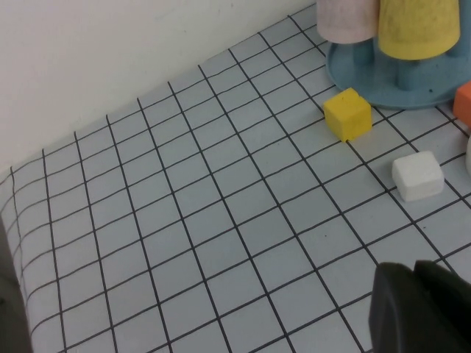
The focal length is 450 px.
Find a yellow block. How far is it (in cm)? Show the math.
Pixel: (347, 112)
Edges: (337, 94), (360, 135)
Apparent span = sqrt((360 - 337)^2 + (135 - 94)^2) = 47 px
Actual span: about 4.9 cm
Distance from the camera = focal length * actual span / apparent span = 450 * 4.9 / 47 = 46.9 cm
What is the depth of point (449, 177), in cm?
42.2
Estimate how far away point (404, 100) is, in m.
0.486
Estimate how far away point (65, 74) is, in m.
0.574
